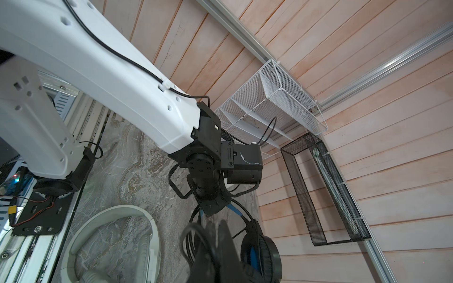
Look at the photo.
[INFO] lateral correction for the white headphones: Left.
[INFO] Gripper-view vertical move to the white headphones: Down.
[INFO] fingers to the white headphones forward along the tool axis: 6 in.
